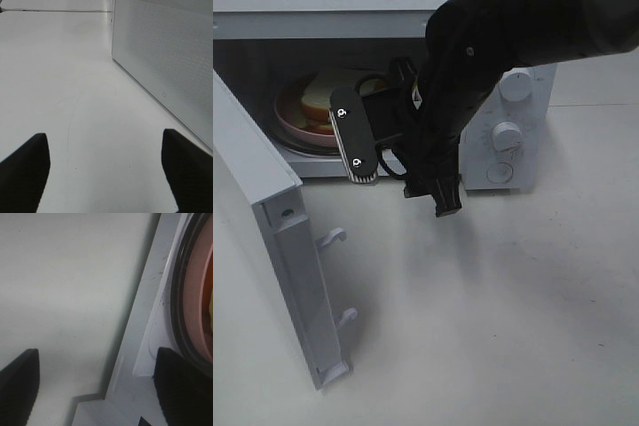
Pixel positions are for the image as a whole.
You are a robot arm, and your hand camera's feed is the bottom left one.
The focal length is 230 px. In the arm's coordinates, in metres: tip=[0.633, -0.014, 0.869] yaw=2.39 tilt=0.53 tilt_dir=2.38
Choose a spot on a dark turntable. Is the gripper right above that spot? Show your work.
Dark turntable: pixel (175, 294)
Spot straight below the gripper: (30, 298)
Error right in the image ≈ 0.128 m
Error up in the image ≈ -0.001 m
Image right, in the arm's axes = (cos(yaw), sin(yaw)) = (cos(2.39), sin(2.39)) = (-0.731, 0.683)
Image up, in the arm's axes = (-sin(yaw), cos(yaw)) = (-0.683, -0.731)
Move = error right · image right + error up · image up = 0.128 · (-0.731, 0.683) + (-0.001) · (-0.683, -0.731) = (-0.093, 0.088) m
Goal = tip + move = (0.633, -0.014) + (-0.093, 0.088) = (0.540, 0.074) m
Length of the move = √((-0.093)² + 0.088²) = 0.128 m
Lined up (within 0.02 m)? 0.128 ≥ 0.02, so no
